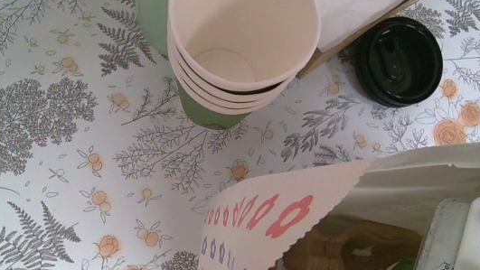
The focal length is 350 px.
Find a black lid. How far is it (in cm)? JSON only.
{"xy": [398, 55], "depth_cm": 37.2}
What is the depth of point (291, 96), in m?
0.365
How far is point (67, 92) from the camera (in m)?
0.331
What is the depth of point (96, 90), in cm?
33.5
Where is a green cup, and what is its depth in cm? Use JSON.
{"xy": [202, 116], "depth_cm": 30.1}
